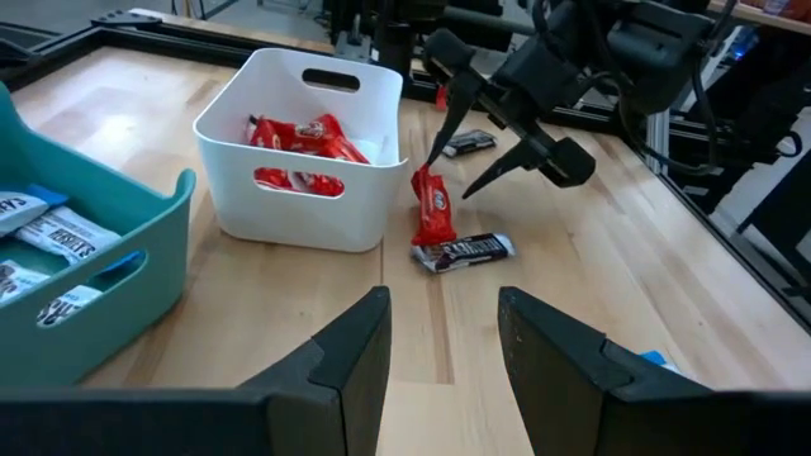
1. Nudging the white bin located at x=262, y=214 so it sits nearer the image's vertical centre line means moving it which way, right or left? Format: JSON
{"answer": "right"}
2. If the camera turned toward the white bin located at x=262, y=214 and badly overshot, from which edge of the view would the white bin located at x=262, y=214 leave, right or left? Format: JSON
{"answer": "right"}
